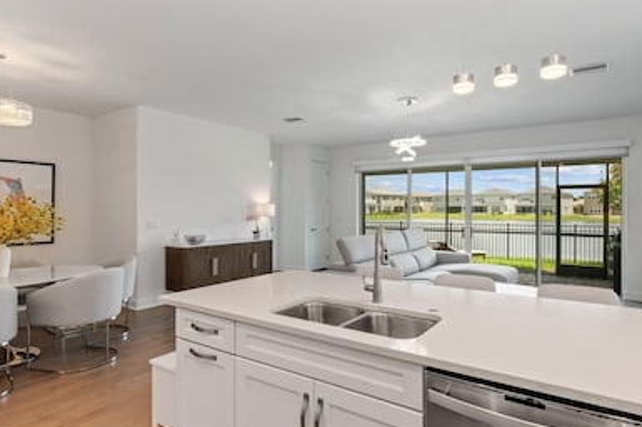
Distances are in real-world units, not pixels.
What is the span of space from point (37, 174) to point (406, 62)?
4.86 meters

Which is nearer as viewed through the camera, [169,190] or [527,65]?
[527,65]

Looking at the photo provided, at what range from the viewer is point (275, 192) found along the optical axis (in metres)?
8.33

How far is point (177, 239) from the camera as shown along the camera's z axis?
565cm

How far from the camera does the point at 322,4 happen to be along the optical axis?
2.47 metres

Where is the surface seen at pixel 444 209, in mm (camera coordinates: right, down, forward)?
(2403, -88, 7402)

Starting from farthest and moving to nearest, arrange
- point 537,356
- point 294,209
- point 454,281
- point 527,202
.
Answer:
1. point 294,209
2. point 527,202
3. point 454,281
4. point 537,356

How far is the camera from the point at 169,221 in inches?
220

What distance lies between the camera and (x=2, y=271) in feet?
11.9

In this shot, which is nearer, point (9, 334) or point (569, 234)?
point (9, 334)

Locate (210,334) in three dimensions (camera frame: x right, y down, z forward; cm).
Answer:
(-51, 57, 187)

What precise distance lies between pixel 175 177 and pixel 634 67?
5.51 m

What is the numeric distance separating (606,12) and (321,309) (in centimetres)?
270

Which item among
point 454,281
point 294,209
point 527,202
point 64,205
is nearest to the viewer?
point 454,281

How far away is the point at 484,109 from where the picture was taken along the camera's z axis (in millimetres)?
5104

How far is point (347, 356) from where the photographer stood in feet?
4.70

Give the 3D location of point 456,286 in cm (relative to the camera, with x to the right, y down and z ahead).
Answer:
(93, 49, 262)

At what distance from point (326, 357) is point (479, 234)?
259 inches

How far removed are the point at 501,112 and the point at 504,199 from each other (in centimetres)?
210

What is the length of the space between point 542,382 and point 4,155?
6.07 metres

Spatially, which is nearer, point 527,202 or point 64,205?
point 64,205

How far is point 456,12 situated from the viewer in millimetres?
2546

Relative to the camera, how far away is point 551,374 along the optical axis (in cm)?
108
